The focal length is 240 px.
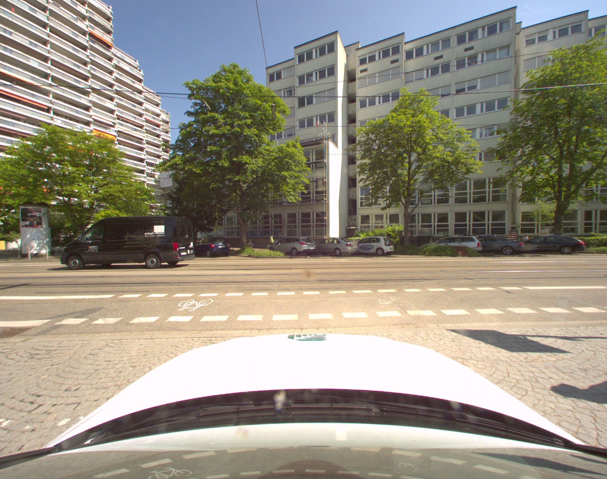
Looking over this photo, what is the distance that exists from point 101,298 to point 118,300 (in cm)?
55

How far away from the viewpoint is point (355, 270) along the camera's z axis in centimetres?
1060

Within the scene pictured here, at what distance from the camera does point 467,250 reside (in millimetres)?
17328

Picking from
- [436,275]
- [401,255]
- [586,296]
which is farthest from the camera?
[401,255]

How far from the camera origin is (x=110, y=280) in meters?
8.84

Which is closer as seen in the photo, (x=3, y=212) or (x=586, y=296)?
(x=586, y=296)

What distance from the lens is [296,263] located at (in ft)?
44.8

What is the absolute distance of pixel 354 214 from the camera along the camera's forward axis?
36.0 metres

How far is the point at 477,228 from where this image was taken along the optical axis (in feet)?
91.6

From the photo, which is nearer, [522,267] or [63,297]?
[63,297]

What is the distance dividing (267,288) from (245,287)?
72cm

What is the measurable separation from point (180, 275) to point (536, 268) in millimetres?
15227

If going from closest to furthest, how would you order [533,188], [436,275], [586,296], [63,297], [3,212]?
[586,296], [63,297], [436,275], [533,188], [3,212]

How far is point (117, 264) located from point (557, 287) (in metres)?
16.9

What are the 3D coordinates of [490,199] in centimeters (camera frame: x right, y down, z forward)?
(2244, -471, 2894)

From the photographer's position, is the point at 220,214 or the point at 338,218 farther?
the point at 338,218

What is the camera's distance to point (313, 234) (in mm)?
27288

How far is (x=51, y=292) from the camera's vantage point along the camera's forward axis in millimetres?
7095

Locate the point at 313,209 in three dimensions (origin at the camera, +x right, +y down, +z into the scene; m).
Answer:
(1.11, -3.31, 26.74)

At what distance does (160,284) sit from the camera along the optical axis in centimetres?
789

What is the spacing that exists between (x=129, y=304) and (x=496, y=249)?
917 inches

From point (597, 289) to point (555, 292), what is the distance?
1448mm

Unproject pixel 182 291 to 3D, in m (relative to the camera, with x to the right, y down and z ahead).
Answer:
(-3.61, 1.52, 7.14)
